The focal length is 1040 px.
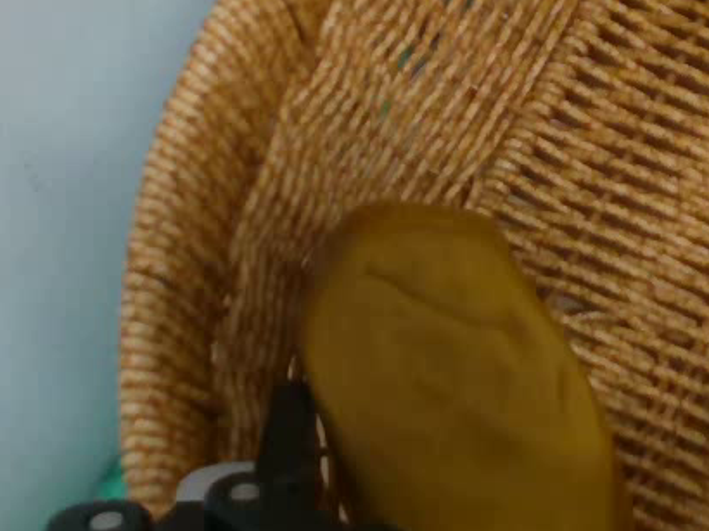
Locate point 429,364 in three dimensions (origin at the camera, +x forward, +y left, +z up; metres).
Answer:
(0.175, -0.013, -0.017)

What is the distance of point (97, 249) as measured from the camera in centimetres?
41.5

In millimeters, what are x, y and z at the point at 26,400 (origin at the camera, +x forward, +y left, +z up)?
(428, 133, -55)

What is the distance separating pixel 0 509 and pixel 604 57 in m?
0.33

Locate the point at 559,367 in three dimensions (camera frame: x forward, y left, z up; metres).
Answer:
(0.174, -0.034, -0.017)

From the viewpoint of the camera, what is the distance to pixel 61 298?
41.2 centimetres

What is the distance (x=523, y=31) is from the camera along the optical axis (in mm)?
249

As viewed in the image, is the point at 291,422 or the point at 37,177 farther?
the point at 37,177

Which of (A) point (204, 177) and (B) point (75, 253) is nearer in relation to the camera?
(A) point (204, 177)

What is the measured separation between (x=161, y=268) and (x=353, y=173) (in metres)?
0.06

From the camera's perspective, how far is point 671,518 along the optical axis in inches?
8.47

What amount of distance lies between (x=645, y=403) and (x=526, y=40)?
9.0 centimetres

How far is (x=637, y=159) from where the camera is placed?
0.24 metres

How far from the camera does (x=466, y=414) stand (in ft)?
0.56

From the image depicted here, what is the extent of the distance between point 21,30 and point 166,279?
0.599 feet

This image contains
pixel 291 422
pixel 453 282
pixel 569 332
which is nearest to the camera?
pixel 291 422

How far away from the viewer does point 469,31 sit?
0.804 ft

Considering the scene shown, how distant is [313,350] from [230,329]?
0.089 ft

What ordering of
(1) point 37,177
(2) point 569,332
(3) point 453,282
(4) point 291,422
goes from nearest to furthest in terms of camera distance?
(4) point 291,422 < (3) point 453,282 < (2) point 569,332 < (1) point 37,177

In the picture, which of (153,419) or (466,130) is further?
(466,130)

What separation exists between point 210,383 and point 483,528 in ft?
0.19

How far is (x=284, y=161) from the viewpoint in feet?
0.70

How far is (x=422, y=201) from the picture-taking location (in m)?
0.24
